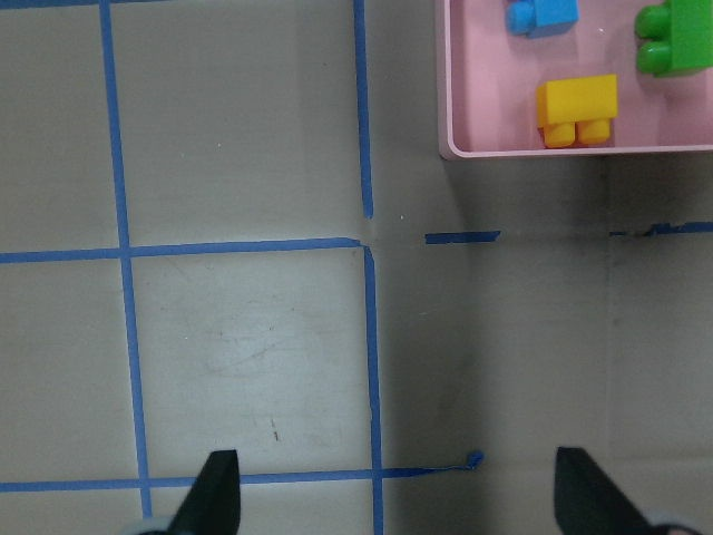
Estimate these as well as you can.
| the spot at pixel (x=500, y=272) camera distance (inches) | 20.1 |
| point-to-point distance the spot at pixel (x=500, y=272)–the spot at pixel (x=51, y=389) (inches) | 18.3 |
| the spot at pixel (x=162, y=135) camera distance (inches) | 19.5 |
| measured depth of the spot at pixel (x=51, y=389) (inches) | 20.5 |
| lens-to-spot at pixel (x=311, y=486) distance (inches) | 20.9 |
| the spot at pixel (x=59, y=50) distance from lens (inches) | 19.2 |
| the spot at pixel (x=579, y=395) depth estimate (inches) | 20.6 |
